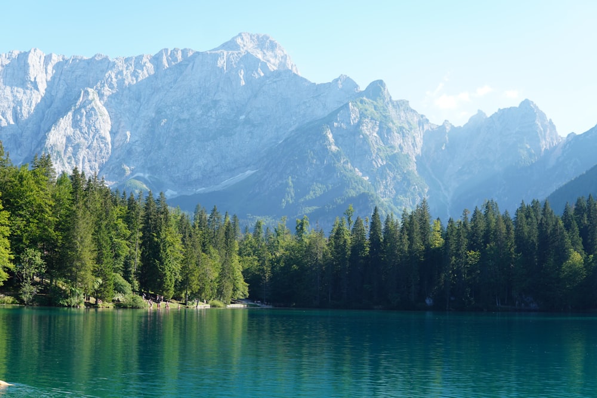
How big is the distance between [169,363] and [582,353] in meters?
38.9

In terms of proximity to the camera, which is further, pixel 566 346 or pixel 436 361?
pixel 566 346

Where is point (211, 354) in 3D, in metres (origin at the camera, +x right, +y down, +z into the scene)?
(-7.21, 12.80, 50.03)

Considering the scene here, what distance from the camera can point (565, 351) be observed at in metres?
59.5

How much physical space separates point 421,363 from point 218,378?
1813cm

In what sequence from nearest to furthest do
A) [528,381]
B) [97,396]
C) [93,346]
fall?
[97,396]
[528,381]
[93,346]

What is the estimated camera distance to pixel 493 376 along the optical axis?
4309 cm

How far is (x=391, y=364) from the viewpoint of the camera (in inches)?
1863

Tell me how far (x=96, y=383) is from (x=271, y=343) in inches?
1005

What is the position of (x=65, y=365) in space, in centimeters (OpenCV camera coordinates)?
(-1575, 1128, 4109)

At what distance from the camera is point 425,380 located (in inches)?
1593

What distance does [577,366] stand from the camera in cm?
4906

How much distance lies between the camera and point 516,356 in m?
54.8

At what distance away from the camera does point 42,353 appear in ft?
148

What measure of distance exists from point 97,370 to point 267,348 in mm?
18912

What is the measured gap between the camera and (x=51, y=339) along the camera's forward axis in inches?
2072

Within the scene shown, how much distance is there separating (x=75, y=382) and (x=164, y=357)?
38.1 ft

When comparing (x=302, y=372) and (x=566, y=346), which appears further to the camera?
(x=566, y=346)

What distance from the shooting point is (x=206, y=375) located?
39688 mm

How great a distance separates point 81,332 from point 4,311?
24.6 meters

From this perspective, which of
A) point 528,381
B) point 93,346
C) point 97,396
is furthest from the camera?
point 93,346

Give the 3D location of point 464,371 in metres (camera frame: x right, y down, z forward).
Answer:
(12.35, 12.81, 45.06)

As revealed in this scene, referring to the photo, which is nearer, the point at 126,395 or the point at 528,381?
the point at 126,395
